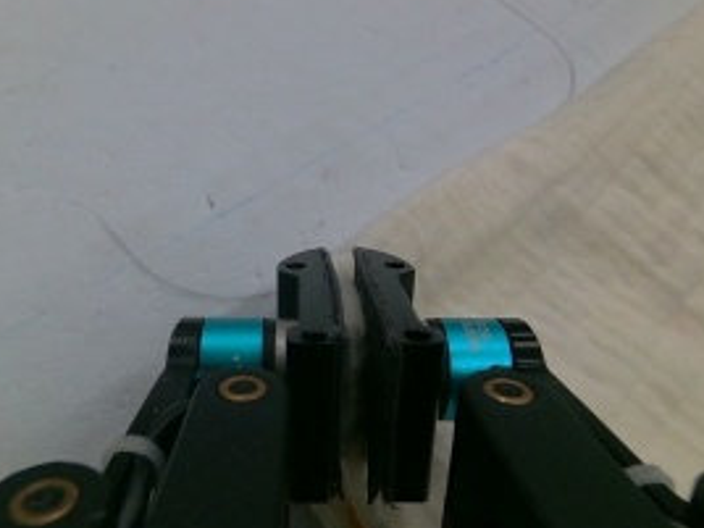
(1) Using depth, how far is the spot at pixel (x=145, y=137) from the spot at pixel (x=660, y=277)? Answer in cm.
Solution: 12.6
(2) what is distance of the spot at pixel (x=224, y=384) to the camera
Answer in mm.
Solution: 69
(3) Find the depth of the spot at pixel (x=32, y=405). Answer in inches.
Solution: 3.8
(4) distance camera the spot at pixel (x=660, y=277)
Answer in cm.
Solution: 14.0
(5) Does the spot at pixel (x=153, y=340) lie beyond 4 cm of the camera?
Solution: Yes
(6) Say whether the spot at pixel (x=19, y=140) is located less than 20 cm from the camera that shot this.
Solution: Yes
